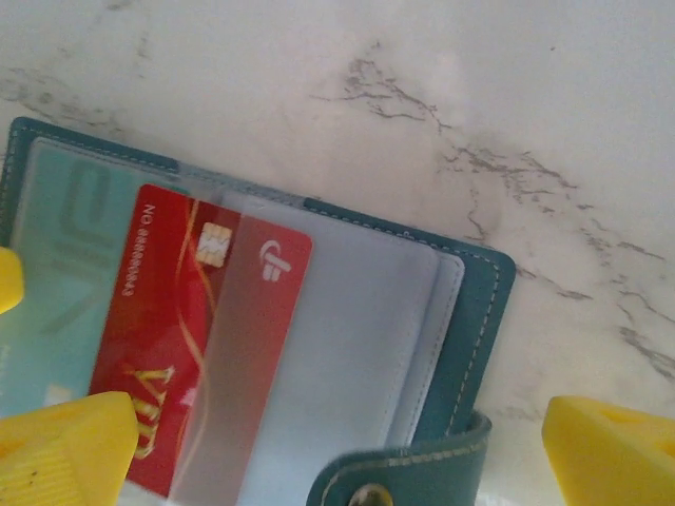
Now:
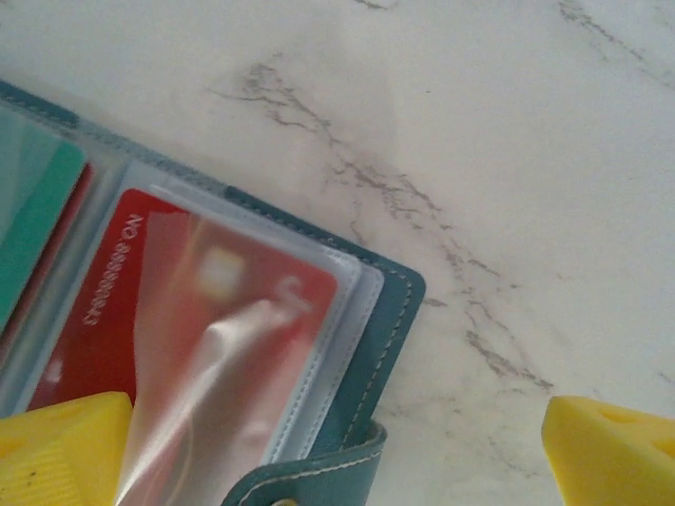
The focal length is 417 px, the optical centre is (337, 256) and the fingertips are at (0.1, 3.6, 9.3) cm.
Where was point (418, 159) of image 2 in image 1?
[544, 132]
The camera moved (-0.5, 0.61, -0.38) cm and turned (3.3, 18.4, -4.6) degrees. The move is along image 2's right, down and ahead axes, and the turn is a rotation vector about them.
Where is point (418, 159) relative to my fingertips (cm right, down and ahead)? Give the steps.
Match in image 1: (544, 132)
Lens distortion: small
Corrected for the turn = (544, 132) rotated by (-3.3, -18.4, 4.6) degrees = (401, 179)
Parallax in y = 179 - 159 = 20 px
Pixels from centre = 179 - 256 = -77 px
Depth = (focal length * move down - pixels from centre * move ahead) / parallax = (417 * 0.61 - (-77) * (-0.38)) / 20 = (254.37 - 29.26) / 20 = 225.11 / 20 = 11.3 cm
Right of the camera = (x - centre x) * depth / focal length = (418 - 337) * 11.3 / 417 = 2.2 cm
Down from the camera = (y - centre y) * depth / focal length = (159 - 256) * 11.3 / 417 = -2.6 cm
From the fingertips = (right, down, depth) - fingertips = (2.2, -2.6, 11.3) - (0.1, 3.6, 9.3) = (2.1, -6.2, 2.0) cm
Between the fingers? no
